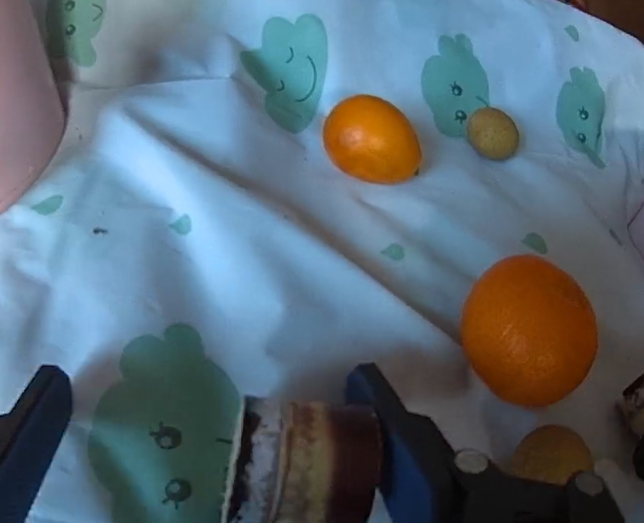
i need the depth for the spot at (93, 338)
It's roughly 4.6 in from the lens.
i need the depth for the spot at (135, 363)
It's roughly 4.5 in from the lens.
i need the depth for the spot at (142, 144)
It's roughly 6.2 in from the lens.
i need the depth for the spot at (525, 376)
It's roughly 4.4 in from the lens.
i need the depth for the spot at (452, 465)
It's roughly 3.1 in from the lens.
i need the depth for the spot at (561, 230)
It's roughly 7.5 in from the lens.
